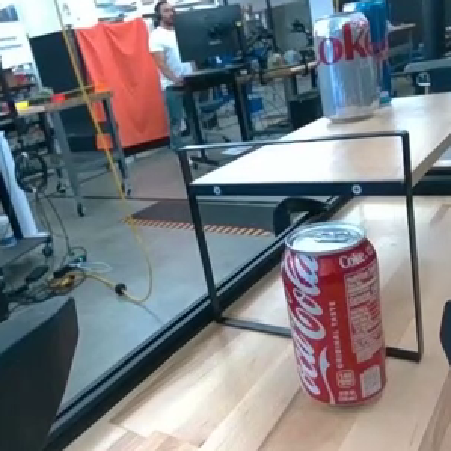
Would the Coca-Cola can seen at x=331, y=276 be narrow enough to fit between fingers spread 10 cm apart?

Yep

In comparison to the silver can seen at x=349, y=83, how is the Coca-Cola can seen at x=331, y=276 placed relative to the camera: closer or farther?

Closer

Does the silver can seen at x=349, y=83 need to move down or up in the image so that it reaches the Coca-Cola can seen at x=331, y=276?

Down

